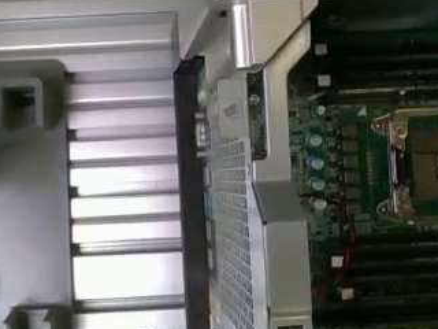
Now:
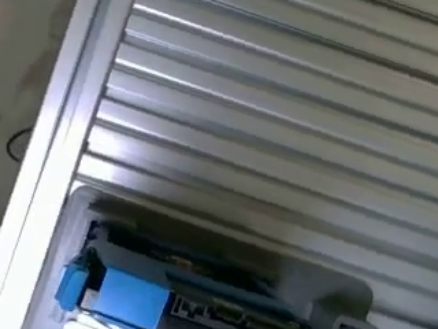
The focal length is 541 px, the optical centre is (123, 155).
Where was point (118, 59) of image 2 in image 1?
out of view
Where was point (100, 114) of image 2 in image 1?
out of view
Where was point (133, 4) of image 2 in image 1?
out of view
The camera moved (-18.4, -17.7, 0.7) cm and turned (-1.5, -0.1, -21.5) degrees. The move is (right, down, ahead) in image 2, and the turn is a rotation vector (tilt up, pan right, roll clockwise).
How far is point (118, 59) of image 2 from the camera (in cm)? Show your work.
Match in image 1: out of view, so can't triangulate
Depth ~ 36.9 cm
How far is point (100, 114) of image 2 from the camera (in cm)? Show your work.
Match in image 1: out of view, so can't triangulate
Depth ~ 36.8 cm
